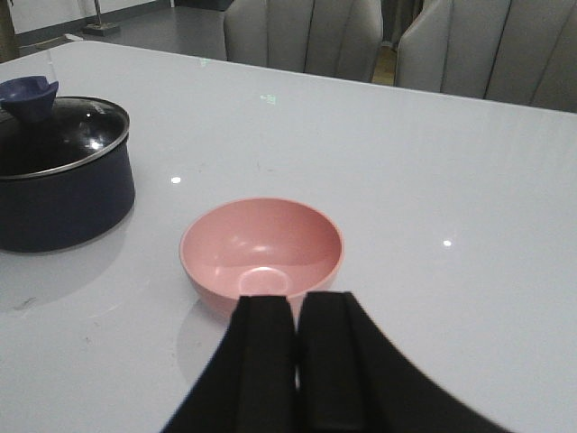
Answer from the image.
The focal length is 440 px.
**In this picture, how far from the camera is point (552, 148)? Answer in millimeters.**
about 649 millimeters

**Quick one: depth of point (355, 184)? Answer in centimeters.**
about 55.6 centimeters

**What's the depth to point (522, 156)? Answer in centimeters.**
about 62.6 centimeters

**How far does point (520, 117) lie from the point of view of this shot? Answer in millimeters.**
about 739 millimeters

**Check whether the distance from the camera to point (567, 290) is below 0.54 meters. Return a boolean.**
true

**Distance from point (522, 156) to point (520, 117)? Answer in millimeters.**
about 147 millimeters

